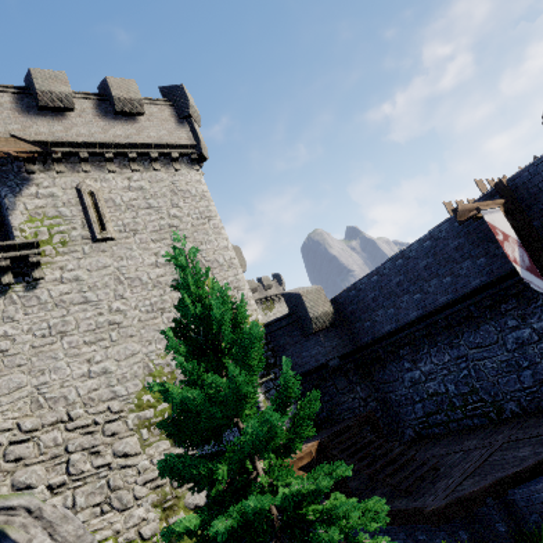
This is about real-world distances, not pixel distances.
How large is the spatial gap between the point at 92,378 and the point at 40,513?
593 centimetres

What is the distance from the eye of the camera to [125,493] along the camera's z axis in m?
13.8

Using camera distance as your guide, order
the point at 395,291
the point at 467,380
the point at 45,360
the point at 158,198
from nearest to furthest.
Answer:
1. the point at 45,360
2. the point at 467,380
3. the point at 395,291
4. the point at 158,198

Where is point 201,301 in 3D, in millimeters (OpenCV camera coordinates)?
(-1403, 589, 9234)

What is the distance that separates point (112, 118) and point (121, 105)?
2.24 ft

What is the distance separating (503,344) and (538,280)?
450 centimetres

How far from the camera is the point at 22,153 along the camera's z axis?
16957mm

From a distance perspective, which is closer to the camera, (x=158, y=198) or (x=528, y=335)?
(x=528, y=335)

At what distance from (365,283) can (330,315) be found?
2.06 metres

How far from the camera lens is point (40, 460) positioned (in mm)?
13281

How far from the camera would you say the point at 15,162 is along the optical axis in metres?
17.3

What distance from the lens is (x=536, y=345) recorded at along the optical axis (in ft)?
45.9

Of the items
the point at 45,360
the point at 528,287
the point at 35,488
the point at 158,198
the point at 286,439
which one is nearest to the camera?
the point at 286,439

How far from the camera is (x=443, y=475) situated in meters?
12.6

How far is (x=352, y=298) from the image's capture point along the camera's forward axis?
768 inches

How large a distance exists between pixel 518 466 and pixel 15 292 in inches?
619

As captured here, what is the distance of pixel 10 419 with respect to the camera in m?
13.6

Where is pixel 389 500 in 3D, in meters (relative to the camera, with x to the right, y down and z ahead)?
(3.42, 6.52, 12.72)

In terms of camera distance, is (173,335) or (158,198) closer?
(173,335)

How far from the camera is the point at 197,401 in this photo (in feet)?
25.6

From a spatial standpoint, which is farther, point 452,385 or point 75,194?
point 75,194

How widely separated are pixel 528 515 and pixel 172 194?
673 inches

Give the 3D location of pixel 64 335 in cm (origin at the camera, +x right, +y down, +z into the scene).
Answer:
(-687, 212, 1545)
